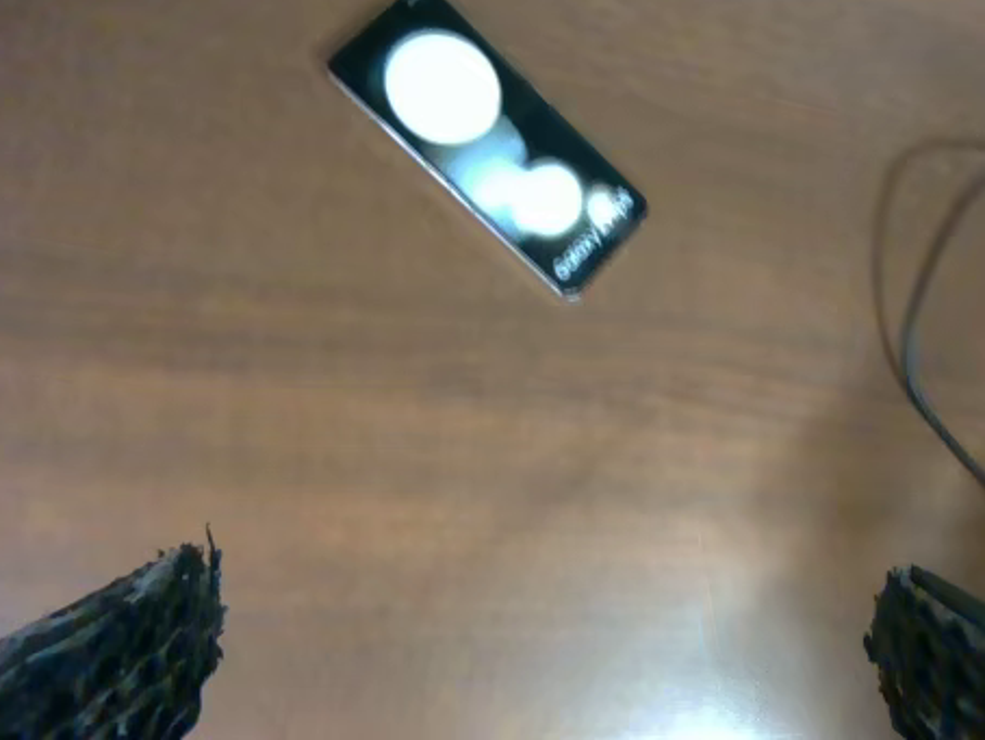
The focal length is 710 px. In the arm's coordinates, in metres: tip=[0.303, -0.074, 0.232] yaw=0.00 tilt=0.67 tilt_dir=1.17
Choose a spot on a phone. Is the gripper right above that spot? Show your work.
Phone: pixel (426, 77)
Spot straight below the gripper: (402, 496)
Gap right in the picture ~ 0.001 m
Gap up in the picture ~ 0.205 m
Picture right, in the arm's axes = (cos(yaw), sin(yaw)) = (cos(0.00), sin(0.00)) = (1.000, 0.000)
Picture up, in the arm's axes = (-sin(yaw), cos(yaw)) = (0.000, 1.000)
Move = gap right * picture right + gap up * picture up = 0.001 * (1.000, 0.000) + 0.205 * (0.000, 1.000) = (0.001, 0.205) m
Target = tip + move = (0.303, -0.074) + (0.001, 0.205) = (0.304, 0.131) m
Length of the move = sqrt(0.001**2 + 0.205**2) = 0.205 m
Lined up (within 0.02 m)? 0.205 >= 0.02, so no
